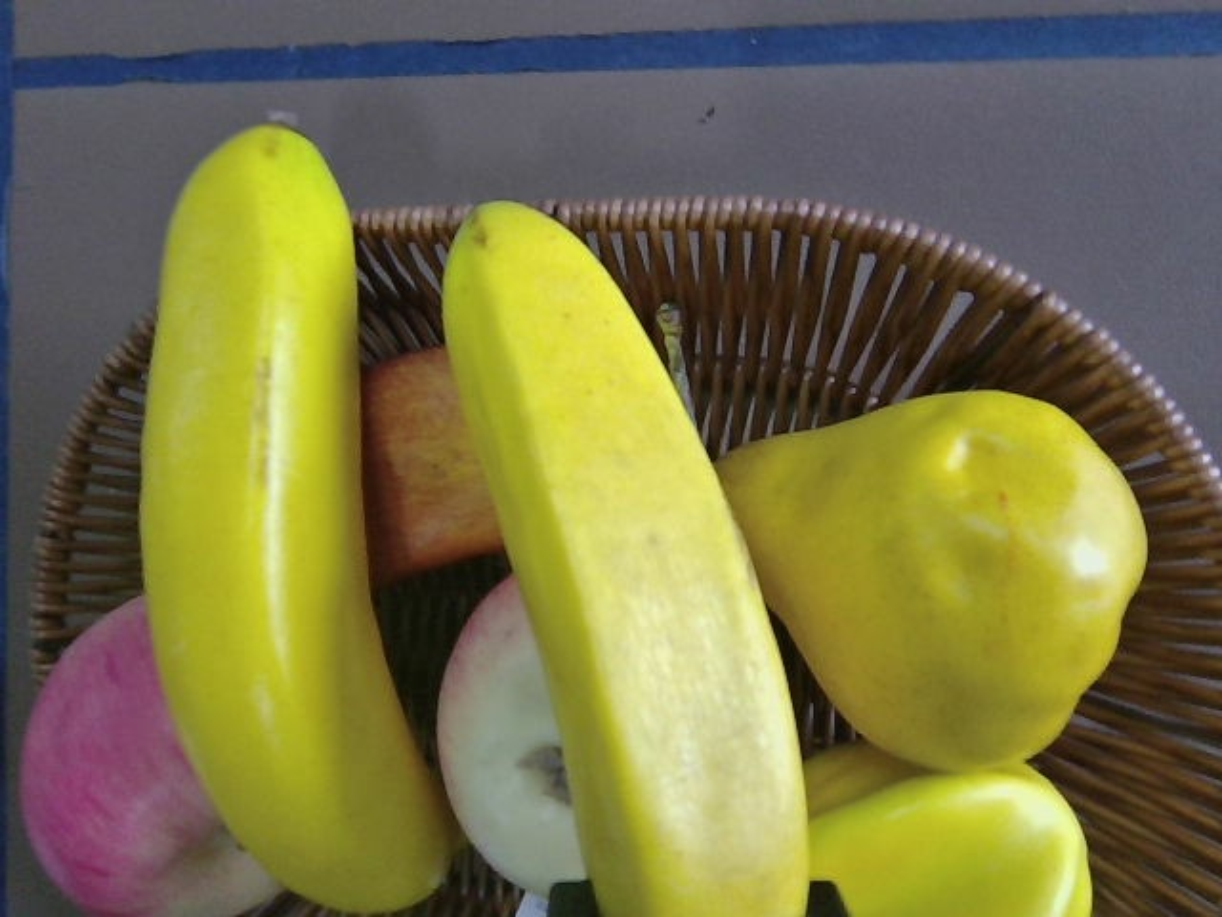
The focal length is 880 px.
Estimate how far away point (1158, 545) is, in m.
0.187
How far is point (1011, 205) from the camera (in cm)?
22.2
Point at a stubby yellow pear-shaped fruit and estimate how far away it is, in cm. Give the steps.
Position in the image: (948, 543)
Endpoints: (900, 403), (1018, 759)
Size in the image = √((1018 − 900)² + (759 − 403)²) = 375 px
Physical size ≈ 7.2 cm
Distance = focal length × physical size ÷ size in the image = 880 × 7.2 ÷ 375 = 16.9 cm
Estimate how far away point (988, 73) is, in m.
0.221
